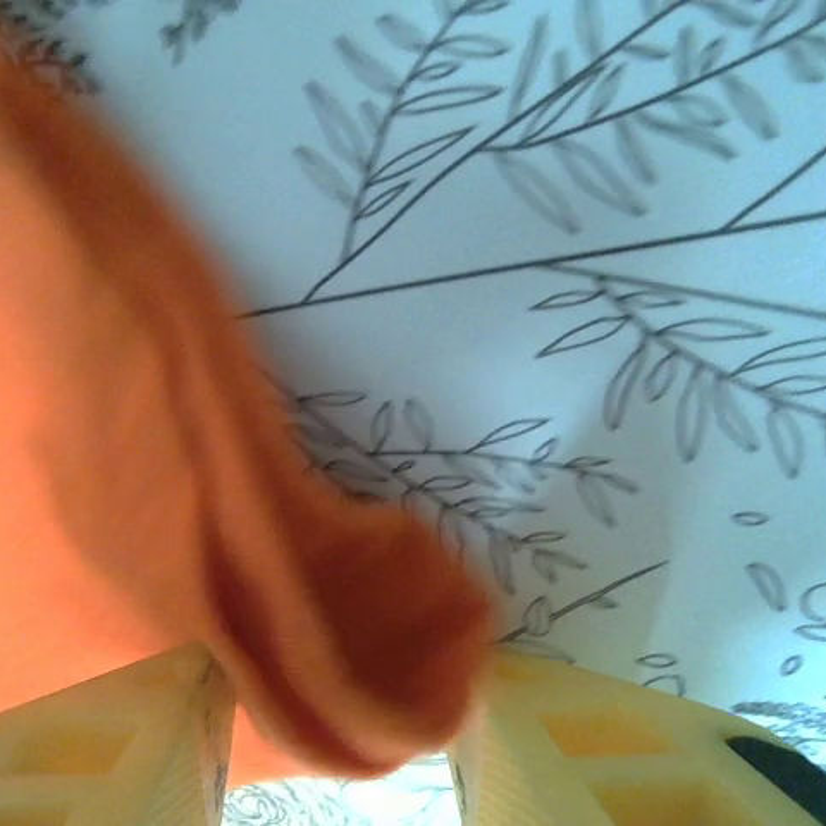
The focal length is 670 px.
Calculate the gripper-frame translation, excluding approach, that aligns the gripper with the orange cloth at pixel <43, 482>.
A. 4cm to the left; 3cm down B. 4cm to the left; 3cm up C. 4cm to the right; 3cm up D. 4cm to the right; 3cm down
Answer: B.
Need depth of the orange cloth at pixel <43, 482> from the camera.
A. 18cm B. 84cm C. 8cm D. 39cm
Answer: C.
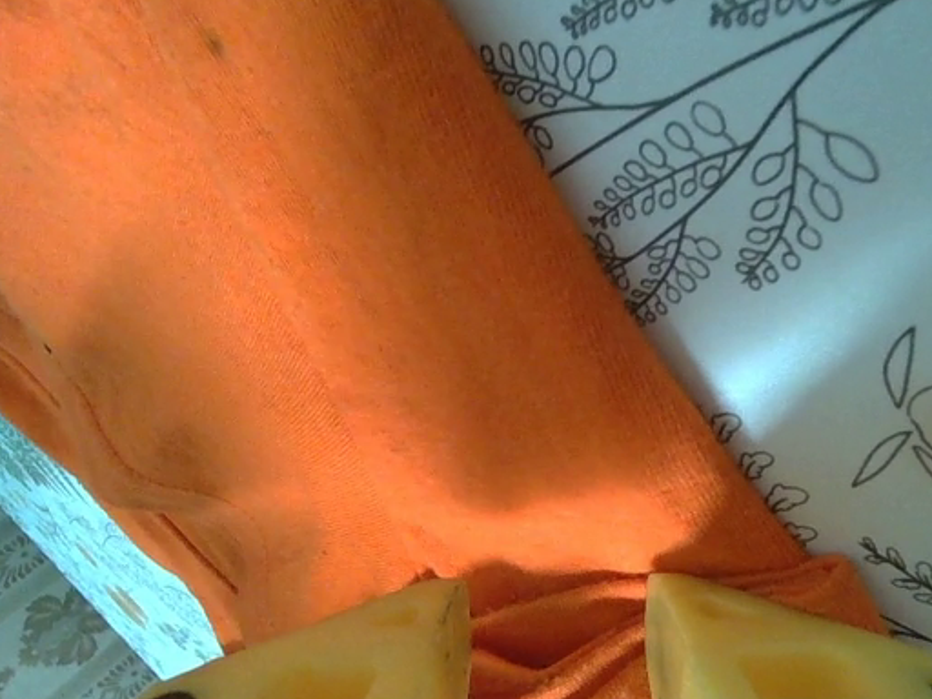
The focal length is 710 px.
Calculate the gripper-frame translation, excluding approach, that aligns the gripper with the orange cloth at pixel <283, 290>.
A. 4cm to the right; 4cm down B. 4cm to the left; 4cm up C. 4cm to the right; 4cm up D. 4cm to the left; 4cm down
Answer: B.
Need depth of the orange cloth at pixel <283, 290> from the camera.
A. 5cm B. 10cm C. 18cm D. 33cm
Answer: B.
